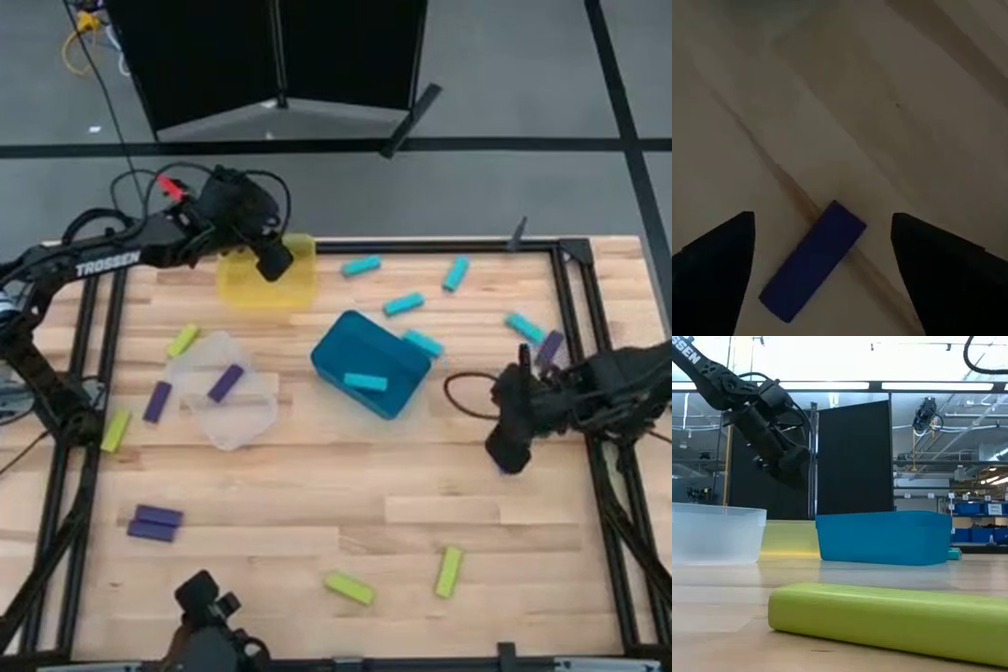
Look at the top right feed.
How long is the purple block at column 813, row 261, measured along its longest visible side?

3 inches

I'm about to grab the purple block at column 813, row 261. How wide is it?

1 inch

